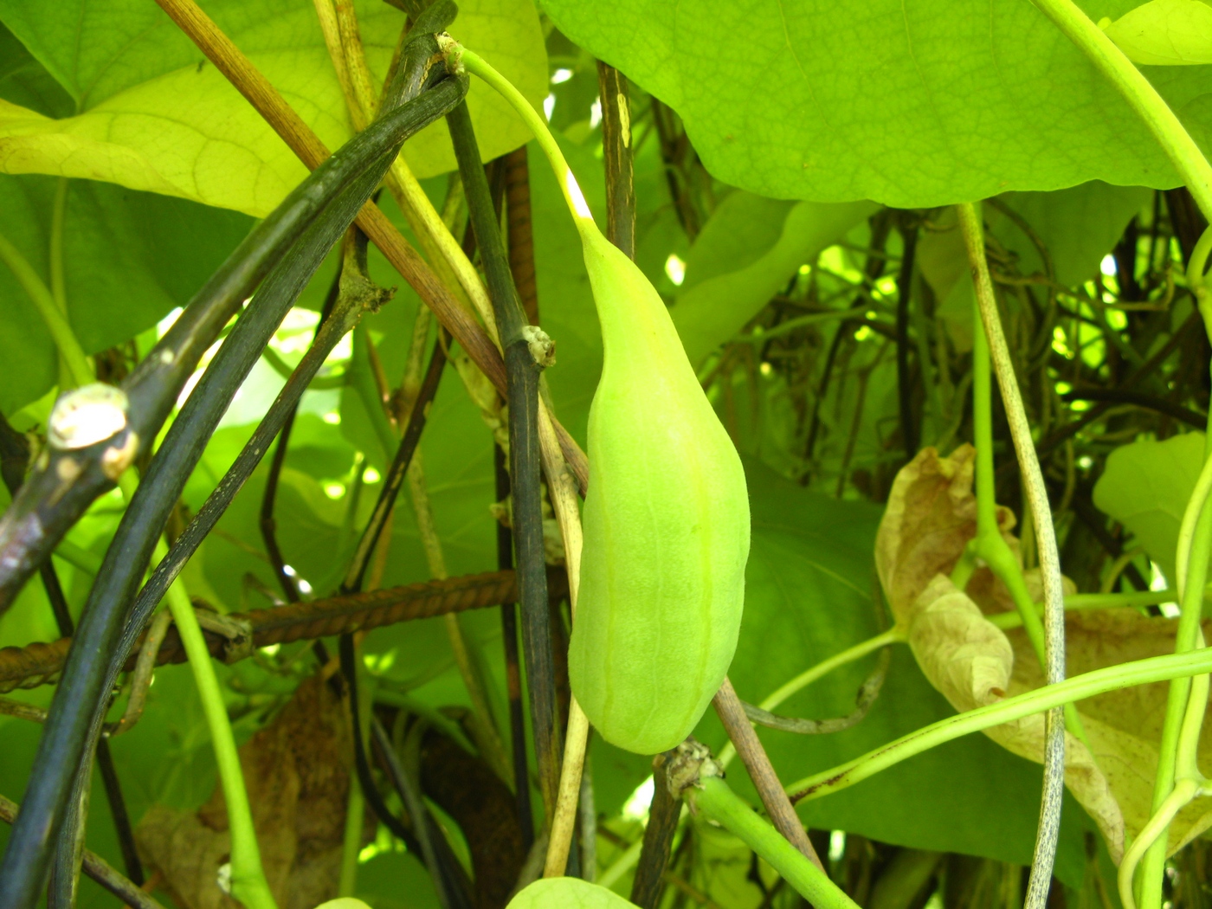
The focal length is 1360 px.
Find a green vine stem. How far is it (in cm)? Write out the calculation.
Location: (531, 121)
Opposite edges: (441, 36), (596, 228)
Size in pixels = √((596 - 441)² + (228 - 36)²) = 247 px
Physical size ≈ 4.2 cm
Distance from the camera = focal length × physical size / size in pixels = 1360 × 4.2 / 247 = 23.1 cm
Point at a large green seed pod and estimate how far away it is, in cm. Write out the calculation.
Location: (647, 505)
Opposite edges: (482, 58), (681, 737)
Size in pixels = √((681 - 482)² + (737 - 58)²) = 708 px
Physical size ≈ 10.6 cm
Distance from the camera = focal length × physical size / size in pixels = 1360 × 10.6 / 708 = 20.4 cm
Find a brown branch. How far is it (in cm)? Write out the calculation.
Location: (763, 770)
Opposite edges: (718, 690), (821, 869)
Size in pixels = √((821 - 718)² + (869 - 690)²) = 207 px
Physical size ≈ 4.0 cm
Distance from the camera = focal length × physical size / size in pixels = 1360 × 4.0 / 207 = 26.3 cm
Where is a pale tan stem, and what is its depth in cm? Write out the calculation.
Location: (575, 712)
Opposite edges: (545, 408), (564, 869)
Size in pixels = √((564 - 545)² + (869 - 408)²) = 461 px
Physical size ≈ 8.9 cm
Distance from the camera = focal length × physical size / size in pixels = 1360 × 8.9 / 461 = 26.3 cm
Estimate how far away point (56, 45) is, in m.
0.326
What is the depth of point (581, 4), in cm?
27.6
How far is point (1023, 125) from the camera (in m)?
0.299
